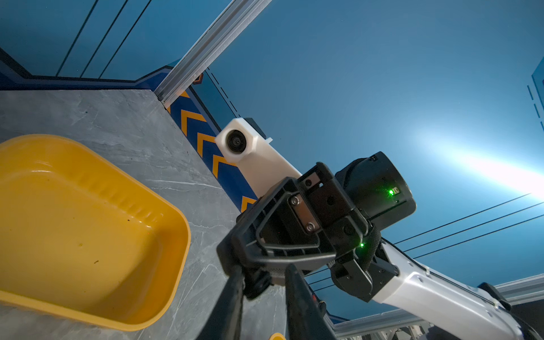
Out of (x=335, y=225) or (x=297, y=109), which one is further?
(x=297, y=109)

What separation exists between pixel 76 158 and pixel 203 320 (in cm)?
32.6

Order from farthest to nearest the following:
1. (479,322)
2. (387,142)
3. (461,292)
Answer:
1. (387,142)
2. (461,292)
3. (479,322)

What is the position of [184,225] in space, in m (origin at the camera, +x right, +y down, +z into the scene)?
(-0.142, 0.098, 0.337)

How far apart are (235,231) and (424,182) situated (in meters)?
0.63

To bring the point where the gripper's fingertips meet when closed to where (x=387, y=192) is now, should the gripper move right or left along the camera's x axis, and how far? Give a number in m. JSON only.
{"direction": "right", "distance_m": 0.123}

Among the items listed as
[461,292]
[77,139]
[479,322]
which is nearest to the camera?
[479,322]

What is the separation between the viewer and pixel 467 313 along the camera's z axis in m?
0.23

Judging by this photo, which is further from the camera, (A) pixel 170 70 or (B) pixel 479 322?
(A) pixel 170 70

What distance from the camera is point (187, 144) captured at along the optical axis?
21.69 inches

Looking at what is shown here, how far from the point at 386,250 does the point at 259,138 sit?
8.85 inches

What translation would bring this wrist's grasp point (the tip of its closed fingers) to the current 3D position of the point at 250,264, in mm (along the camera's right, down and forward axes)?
(-7, -6, 0)

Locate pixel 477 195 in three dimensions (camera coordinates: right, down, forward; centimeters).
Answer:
(57.2, 7.4, 51.2)

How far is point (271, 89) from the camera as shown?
53.7 centimetres

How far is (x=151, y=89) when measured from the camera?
55.3 centimetres

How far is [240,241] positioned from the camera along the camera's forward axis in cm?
9.6

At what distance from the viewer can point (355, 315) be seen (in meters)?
0.73

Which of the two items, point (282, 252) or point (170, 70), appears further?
point (170, 70)

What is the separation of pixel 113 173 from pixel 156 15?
0.28 metres

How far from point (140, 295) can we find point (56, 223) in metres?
0.14

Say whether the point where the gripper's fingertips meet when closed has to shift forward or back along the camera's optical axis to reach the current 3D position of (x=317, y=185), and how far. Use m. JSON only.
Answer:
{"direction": "forward", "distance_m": 0.069}

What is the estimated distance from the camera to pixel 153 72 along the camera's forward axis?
496mm

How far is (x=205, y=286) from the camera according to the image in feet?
1.27

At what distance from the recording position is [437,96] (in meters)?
0.46

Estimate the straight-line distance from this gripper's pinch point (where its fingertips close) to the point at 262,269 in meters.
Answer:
0.006

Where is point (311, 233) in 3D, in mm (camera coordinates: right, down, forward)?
(34, 47, 141)

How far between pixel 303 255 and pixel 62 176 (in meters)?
0.35
